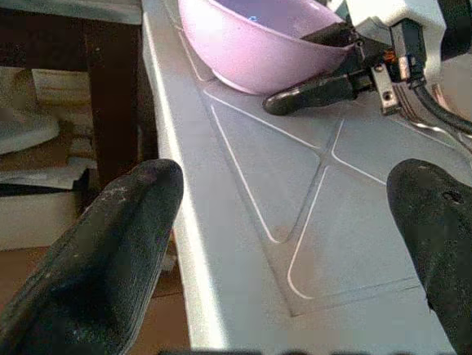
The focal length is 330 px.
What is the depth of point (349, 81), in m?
0.216
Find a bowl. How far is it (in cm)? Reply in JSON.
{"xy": [246, 21], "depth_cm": 18.9}
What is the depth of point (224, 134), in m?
0.206
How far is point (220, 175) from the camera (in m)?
0.175
